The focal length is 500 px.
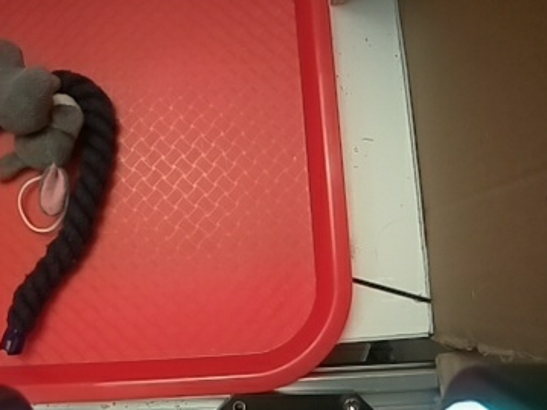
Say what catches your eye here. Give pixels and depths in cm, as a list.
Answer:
- tray [217,92]: 32.9 cm
- gray animal [31,107]: 28.1 cm

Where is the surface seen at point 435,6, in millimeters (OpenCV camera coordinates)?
(90, -110, 289)

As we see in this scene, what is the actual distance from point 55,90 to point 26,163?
4.9 cm

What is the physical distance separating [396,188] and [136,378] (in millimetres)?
199

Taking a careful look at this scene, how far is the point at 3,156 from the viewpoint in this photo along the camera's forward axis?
0.306 metres

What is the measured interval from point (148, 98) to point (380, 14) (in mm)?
162

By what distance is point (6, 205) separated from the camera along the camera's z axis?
0.307 metres

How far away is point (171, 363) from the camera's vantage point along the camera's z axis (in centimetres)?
29.9

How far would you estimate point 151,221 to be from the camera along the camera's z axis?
0.313 metres

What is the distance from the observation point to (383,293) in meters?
0.319

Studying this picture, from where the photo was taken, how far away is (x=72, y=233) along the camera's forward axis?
294mm

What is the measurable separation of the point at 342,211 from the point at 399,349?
95 mm

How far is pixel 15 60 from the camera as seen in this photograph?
0.309 metres

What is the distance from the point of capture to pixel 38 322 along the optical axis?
29.7 centimetres

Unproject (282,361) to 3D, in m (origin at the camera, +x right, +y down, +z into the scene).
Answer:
(0.006, 0.093, 0.295)
